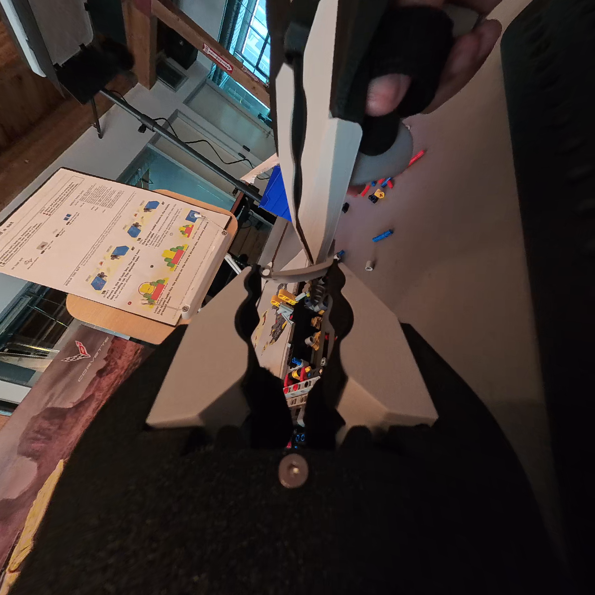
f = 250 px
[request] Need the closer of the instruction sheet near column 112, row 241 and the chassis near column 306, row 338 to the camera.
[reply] chassis
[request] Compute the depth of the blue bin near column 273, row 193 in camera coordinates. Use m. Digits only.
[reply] 0.493
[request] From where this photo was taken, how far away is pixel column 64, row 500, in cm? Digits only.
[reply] 4.9
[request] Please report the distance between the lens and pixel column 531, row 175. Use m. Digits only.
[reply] 0.139
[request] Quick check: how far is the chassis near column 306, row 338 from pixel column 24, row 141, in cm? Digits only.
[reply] 492.7
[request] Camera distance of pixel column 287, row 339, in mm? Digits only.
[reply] 344
